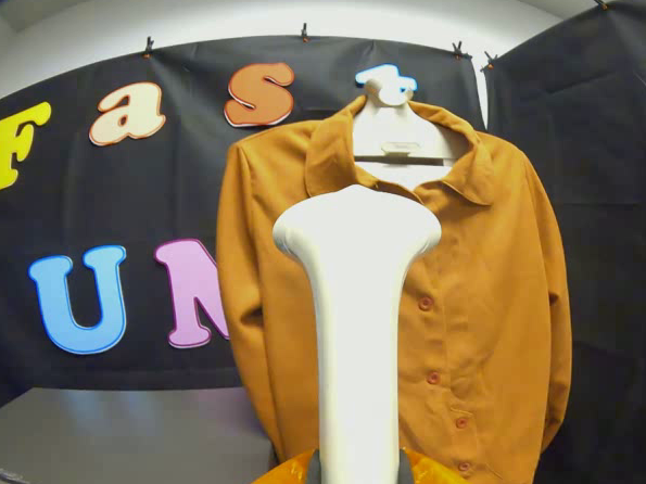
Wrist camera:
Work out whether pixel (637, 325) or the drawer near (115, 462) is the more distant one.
Pixel (637, 325) is further.
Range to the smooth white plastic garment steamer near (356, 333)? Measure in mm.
Maybe 128 millimeters.
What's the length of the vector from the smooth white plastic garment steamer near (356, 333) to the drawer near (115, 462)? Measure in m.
Best guess: 0.391 meters.
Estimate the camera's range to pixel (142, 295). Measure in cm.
That's 84.8 centimeters.
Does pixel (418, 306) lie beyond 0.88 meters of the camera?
No.
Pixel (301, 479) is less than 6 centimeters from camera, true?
No.
